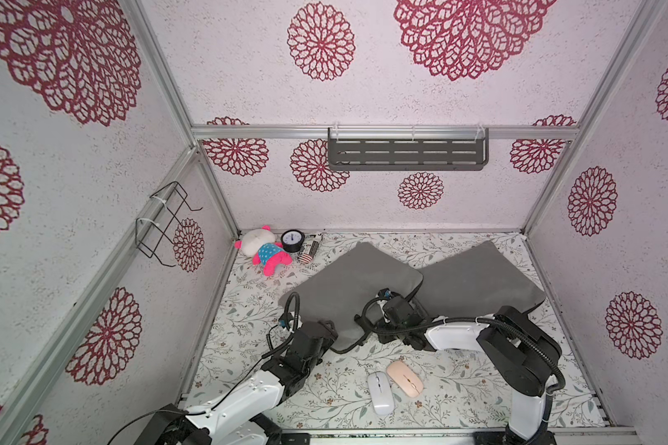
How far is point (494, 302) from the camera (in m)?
0.997
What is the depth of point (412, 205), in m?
1.201
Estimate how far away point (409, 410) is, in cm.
81.8
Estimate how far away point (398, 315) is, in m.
0.778
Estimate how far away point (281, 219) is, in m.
1.237
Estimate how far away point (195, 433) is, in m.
0.430
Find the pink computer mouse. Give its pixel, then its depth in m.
(402, 376), 0.850 m
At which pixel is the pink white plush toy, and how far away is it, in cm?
(262, 244), 109.9 cm
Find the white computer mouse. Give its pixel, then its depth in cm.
(381, 394), 82.5 cm
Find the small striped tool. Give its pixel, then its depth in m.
(310, 250), 1.128 m
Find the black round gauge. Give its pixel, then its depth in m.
(292, 241), 1.168 m
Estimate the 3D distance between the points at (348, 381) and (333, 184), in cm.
66.8
